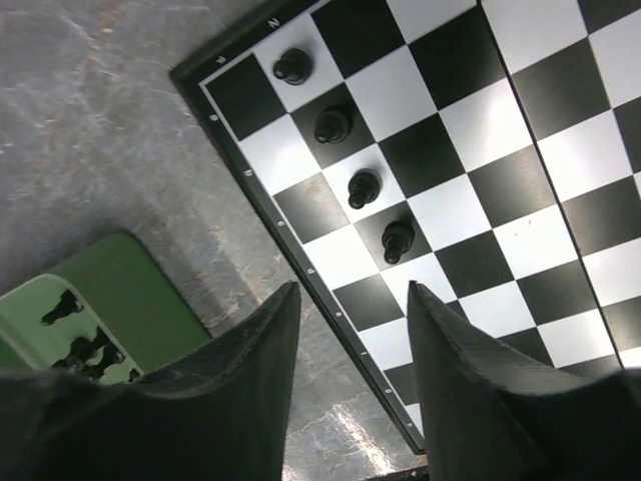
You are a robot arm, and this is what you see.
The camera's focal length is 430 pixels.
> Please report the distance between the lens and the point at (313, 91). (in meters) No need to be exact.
Close to 0.20 m.
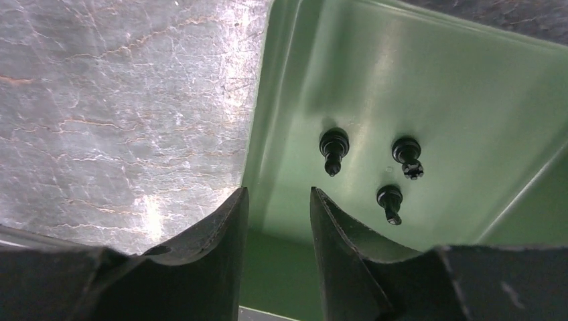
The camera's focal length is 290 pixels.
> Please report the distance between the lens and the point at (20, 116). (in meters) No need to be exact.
Close to 0.23 m.
